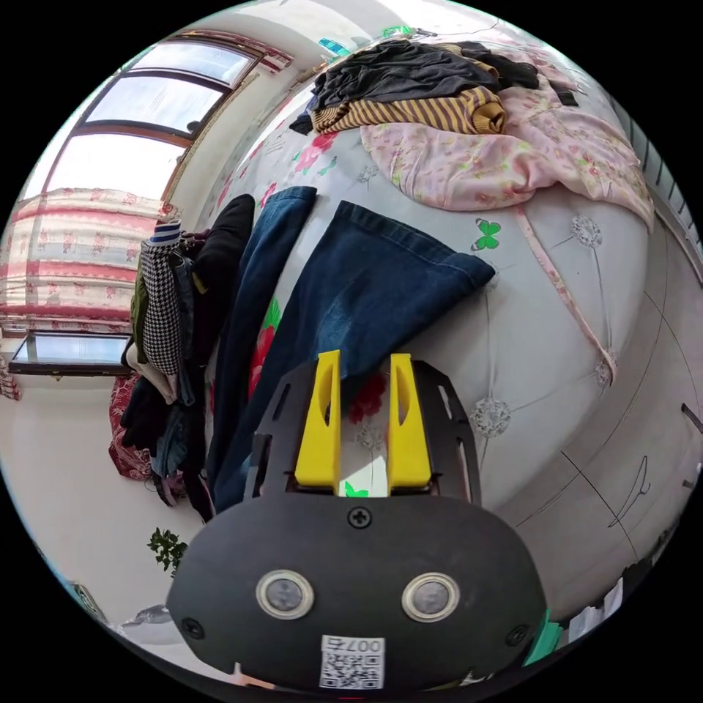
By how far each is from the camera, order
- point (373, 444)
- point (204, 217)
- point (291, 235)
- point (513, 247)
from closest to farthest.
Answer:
point (513, 247)
point (373, 444)
point (291, 235)
point (204, 217)

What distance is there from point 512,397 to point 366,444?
162mm

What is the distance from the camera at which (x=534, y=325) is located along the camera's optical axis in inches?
5.07

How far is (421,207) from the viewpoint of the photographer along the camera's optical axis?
0.624 feet

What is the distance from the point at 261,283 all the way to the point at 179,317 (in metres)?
0.290

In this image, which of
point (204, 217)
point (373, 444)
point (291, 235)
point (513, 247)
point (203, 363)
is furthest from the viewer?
point (204, 217)

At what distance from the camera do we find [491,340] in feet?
0.499

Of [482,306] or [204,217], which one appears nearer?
[482,306]

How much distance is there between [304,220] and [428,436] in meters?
0.384

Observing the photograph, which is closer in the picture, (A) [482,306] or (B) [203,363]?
(A) [482,306]

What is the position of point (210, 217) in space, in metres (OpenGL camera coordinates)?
(-0.962, 0.941, -0.977)

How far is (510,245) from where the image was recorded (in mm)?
138

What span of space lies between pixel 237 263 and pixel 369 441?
0.476 meters

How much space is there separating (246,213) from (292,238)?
322 mm

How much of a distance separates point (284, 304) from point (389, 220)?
218 millimetres

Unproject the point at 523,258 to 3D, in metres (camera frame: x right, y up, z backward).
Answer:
(0.148, 0.088, -0.131)

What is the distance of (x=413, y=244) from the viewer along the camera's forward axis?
0.192 m

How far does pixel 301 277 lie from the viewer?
0.926 ft

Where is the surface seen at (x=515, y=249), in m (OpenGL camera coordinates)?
(0.144, 0.097, -0.135)

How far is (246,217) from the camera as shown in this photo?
45.6 cm

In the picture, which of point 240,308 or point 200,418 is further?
point 200,418

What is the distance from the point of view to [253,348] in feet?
1.303

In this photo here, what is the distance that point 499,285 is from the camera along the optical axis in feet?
0.481
